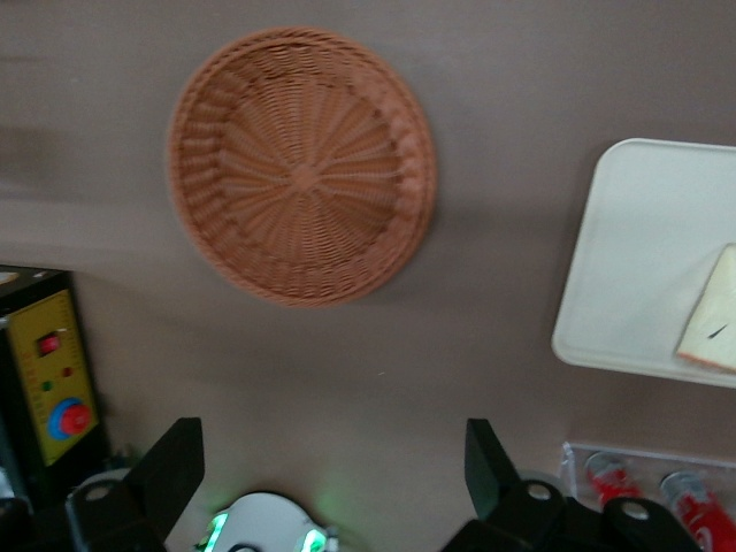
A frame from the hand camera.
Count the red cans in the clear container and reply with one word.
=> Two
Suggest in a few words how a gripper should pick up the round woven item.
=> Grip it gently by the rim.
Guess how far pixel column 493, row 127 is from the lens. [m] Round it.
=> 0.48
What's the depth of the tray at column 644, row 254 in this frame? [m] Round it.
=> 0.49
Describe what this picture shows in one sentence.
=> A gripper's dark jaws are above a grey-brown surface with a round wicker basket, a white tray holding a pale bread-like item, red cans in a clear container, a black and yellow device with a red button, and a white object with green lights.
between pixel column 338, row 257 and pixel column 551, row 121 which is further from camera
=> pixel column 338, row 257
